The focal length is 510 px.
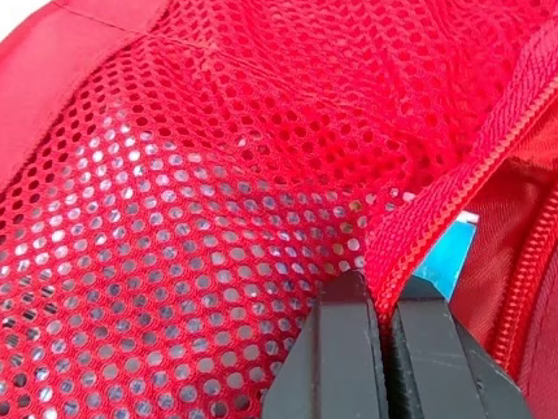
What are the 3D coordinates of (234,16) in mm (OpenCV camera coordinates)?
(-11, -48, 132)

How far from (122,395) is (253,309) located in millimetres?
26

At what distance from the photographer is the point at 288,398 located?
6.2 cm

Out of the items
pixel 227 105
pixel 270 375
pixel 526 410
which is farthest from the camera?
pixel 227 105

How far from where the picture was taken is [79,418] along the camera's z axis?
0.086 metres

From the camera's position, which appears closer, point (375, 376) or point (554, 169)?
point (375, 376)

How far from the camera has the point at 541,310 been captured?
9.1 centimetres

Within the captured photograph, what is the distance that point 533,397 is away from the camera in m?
0.088

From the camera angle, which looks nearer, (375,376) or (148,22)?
(375,376)

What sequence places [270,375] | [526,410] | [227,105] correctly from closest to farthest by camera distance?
[526,410]
[270,375]
[227,105]

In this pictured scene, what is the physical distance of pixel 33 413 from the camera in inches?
3.47

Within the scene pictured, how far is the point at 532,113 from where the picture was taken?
9.0 centimetres

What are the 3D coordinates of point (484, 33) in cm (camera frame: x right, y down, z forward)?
(4.8, -4.1, 11.8)

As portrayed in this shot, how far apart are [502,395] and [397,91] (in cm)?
7.3

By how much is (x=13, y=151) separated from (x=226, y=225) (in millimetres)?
54

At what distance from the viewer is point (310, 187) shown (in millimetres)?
107

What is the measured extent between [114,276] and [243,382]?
0.107 ft

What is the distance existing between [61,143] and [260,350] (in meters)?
0.067

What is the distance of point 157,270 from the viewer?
0.323 feet

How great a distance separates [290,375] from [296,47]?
0.291 feet

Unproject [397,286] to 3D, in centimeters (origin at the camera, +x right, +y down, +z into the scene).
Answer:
(1.8, 1.1, 7.4)

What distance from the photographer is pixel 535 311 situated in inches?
3.54

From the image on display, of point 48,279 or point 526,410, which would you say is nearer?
point 526,410
